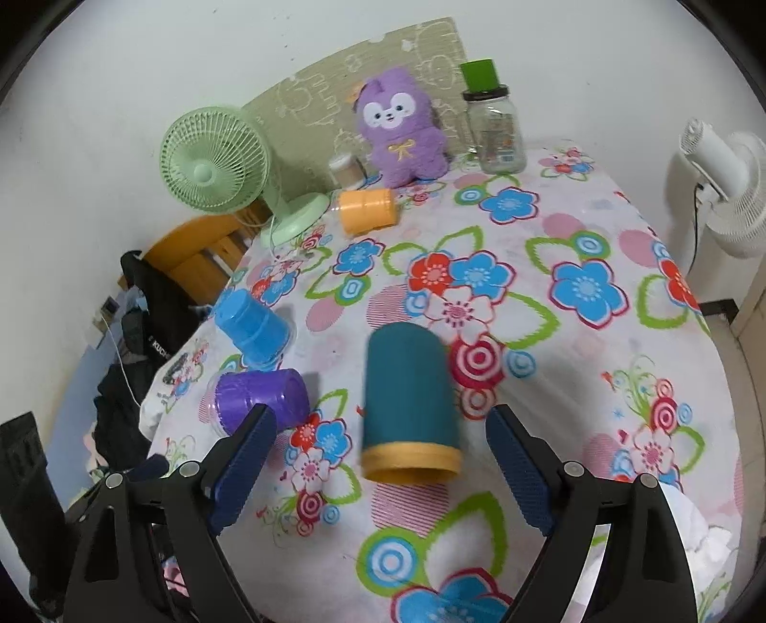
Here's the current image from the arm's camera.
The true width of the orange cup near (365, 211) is 80 mm.
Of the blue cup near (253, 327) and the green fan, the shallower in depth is the blue cup.
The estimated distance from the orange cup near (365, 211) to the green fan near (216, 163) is 267 mm.
